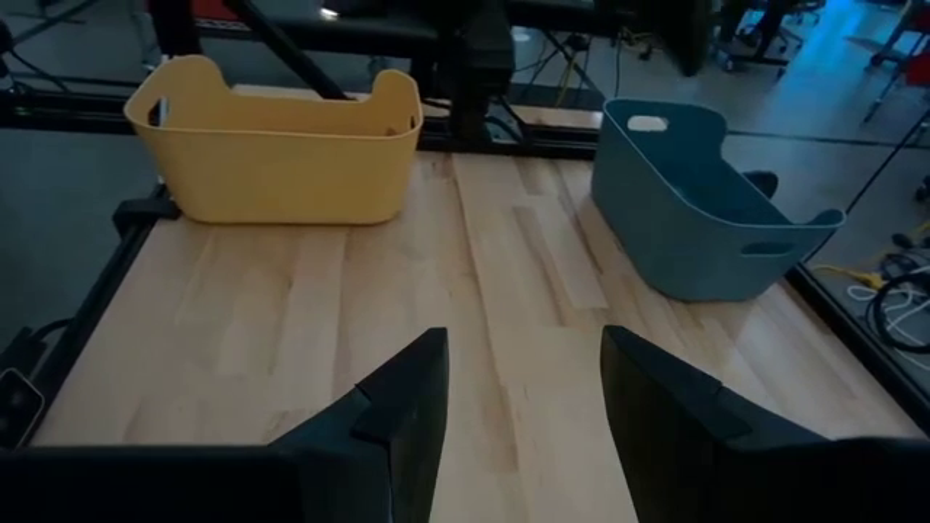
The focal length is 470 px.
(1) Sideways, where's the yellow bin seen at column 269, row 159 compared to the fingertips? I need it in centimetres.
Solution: 20 to the left
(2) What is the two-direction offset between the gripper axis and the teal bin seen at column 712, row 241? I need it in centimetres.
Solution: 22 to the right / 8 down
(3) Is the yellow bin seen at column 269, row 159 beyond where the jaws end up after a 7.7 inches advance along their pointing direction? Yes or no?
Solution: Yes.
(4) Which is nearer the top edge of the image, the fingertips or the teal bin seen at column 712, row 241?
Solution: The teal bin seen at column 712, row 241.
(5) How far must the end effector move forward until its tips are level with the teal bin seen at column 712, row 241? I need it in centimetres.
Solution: 33
